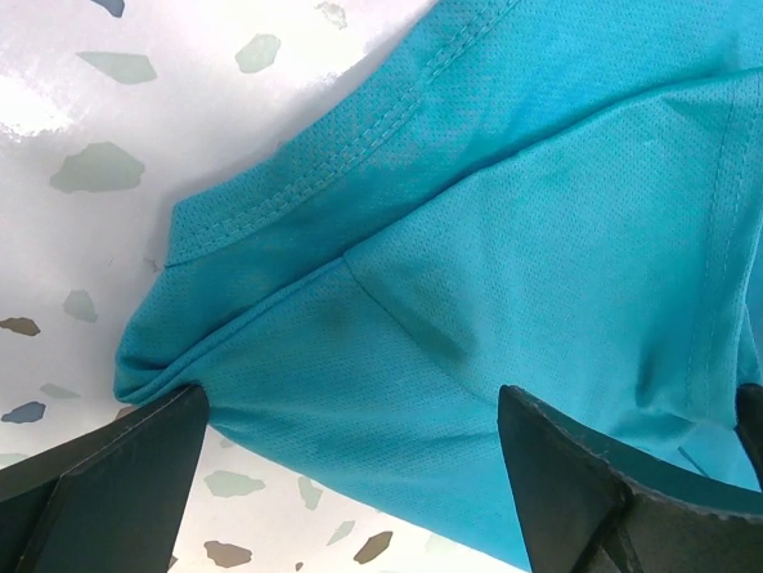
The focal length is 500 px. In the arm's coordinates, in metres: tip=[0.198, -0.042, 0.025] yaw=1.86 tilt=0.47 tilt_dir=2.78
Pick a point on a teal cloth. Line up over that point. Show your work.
Teal cloth: pixel (530, 209)
Where the gripper would land: (339, 373)
Error right in the picture ≈ 0.063 m
Error up in the picture ≈ 0.047 m
Picture right, in the arm's axes = (cos(yaw), sin(yaw)) = (cos(1.86), sin(1.86)) = (-0.285, 0.958)
Picture up, in the arm's axes = (-sin(yaw), cos(yaw)) = (-0.958, -0.285)
Move = error right × picture right + error up × picture up = 0.063 × (-0.285, 0.958) + 0.047 × (-0.958, -0.285) = (-0.063, 0.047) m
Goal = tip + move = (0.198, -0.042) + (-0.063, 0.047) = (0.135, 0.005) m
Distance to move = √((-0.063)² + 0.047²) = 0.079 m
Lined up to begin with (within 0.02 m)? 0.079 ≥ 0.02, so no
